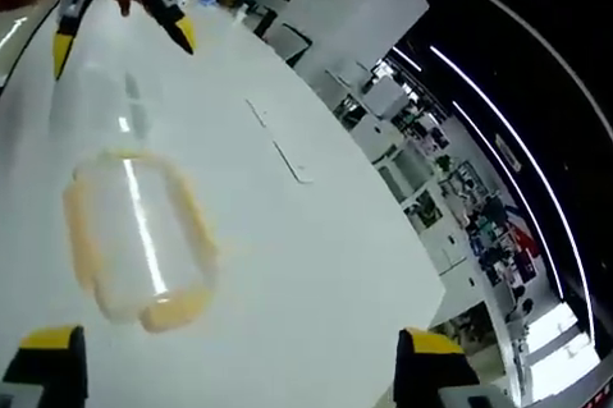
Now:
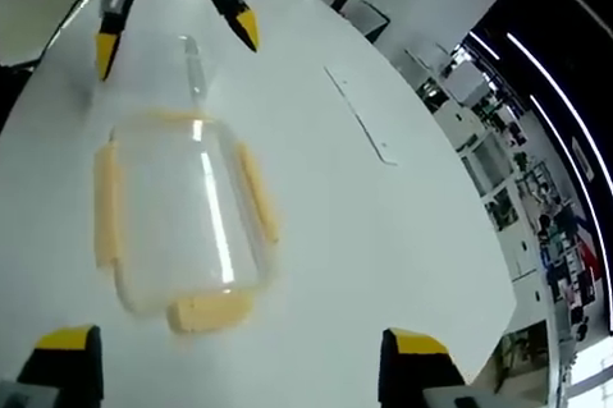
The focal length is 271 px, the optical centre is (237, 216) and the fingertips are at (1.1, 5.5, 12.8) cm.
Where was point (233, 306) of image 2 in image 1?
[189, 308]
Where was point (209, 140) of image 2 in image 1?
[154, 176]
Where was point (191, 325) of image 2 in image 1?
[158, 325]
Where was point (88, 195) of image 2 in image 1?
[62, 223]
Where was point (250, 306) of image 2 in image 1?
[203, 308]
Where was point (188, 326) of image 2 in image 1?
[156, 327]
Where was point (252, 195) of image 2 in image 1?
[194, 220]
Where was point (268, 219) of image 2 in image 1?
[209, 239]
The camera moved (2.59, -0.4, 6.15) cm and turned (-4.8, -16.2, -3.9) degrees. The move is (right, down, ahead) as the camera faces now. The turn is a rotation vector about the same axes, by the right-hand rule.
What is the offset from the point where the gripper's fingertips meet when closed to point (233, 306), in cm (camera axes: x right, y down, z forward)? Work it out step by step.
In image 1: (189, 308)
Lens distortion: too large to triangulate
Estimated depth ≈ 21.1 cm
Right of the camera ≈ -0.4 cm
Down from the camera ≈ 7.4 cm
From the fingertips = (right, down, depth) − fingertips = (-0.4, 7.4, 21.1) − (1.1, 5.5, 12.8) = (-1.5, 1.9, 8.3) cm
Between the fingers? no
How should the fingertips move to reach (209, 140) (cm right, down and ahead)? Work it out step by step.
In image 1: (154, 176)
Lens distortion: too large to triangulate
Estimated depth ≈ 29.7 cm
Right of the camera ≈ -3.2 cm
Down from the camera ≈ -8.6 cm
From the fingertips = (right, down, depth) − fingertips = (-3.2, -8.6, 29.7) − (1.1, 5.5, 12.8) = (-4.3, -14.1, 16.9) cm
Between the fingers? no
